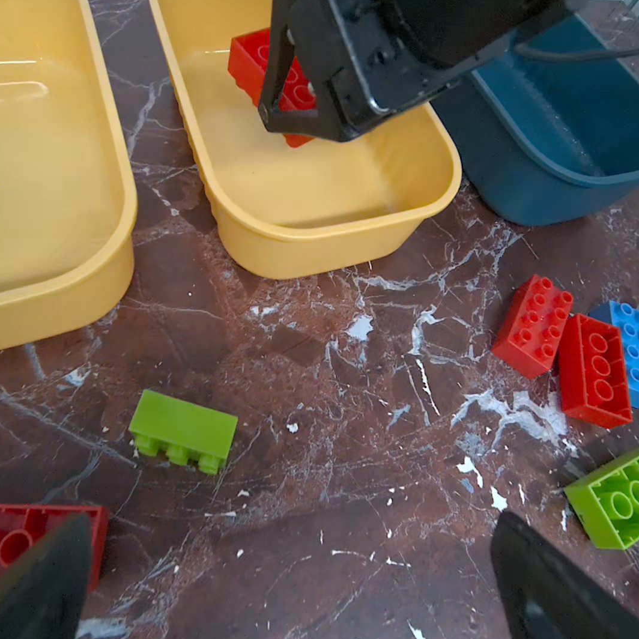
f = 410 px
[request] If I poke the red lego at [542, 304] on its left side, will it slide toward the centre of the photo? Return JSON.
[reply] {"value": "no"}
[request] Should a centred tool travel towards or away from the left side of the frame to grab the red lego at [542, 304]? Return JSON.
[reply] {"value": "away from"}
